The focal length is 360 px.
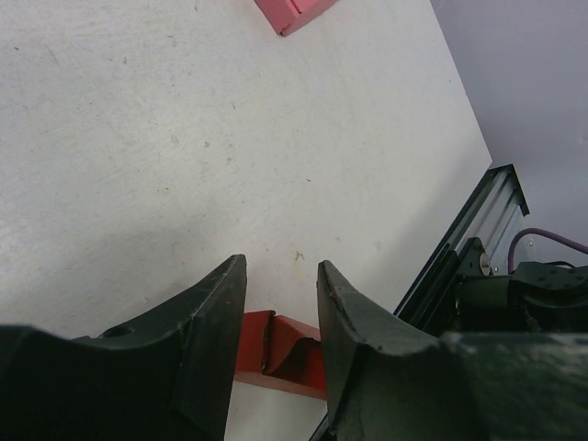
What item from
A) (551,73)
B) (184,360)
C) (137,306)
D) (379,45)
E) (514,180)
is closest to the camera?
(184,360)

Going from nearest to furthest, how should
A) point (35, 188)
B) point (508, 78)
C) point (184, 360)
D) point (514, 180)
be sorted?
point (184, 360) → point (35, 188) → point (508, 78) → point (514, 180)

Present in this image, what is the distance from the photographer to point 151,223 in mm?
200

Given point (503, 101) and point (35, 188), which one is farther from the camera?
point (503, 101)

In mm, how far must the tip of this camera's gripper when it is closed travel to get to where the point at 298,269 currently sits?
116

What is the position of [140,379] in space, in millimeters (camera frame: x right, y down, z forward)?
(-22, 22, 52)

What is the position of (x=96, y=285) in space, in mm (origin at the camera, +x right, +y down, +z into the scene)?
(-97, 30, 178)

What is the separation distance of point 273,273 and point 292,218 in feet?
0.147

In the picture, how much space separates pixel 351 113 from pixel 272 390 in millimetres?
243

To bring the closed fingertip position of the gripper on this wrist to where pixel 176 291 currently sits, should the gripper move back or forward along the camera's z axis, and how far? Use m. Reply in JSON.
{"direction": "forward", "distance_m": 0.054}

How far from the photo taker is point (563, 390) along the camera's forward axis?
3.0 centimetres

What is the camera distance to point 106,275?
0.181 m

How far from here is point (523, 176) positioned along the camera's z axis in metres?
0.589

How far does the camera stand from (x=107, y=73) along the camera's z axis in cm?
19.7

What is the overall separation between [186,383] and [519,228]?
25.37 inches

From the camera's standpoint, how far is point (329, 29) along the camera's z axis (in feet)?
1.092

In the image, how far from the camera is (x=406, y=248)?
36.0 cm

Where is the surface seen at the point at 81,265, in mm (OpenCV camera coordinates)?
(-103, 20, 175)

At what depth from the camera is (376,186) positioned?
0.342 metres

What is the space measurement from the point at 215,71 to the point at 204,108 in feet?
0.101

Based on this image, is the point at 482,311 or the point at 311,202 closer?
the point at 311,202

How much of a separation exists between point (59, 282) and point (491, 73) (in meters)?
0.621

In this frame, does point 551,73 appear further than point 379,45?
Yes

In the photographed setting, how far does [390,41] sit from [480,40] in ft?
0.752

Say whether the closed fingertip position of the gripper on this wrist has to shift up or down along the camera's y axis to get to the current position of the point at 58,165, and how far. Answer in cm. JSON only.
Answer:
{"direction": "up", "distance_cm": 4.6}

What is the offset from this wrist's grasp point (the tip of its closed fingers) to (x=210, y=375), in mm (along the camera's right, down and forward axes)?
(-16, 22, -57)

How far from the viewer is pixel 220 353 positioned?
0.344 feet
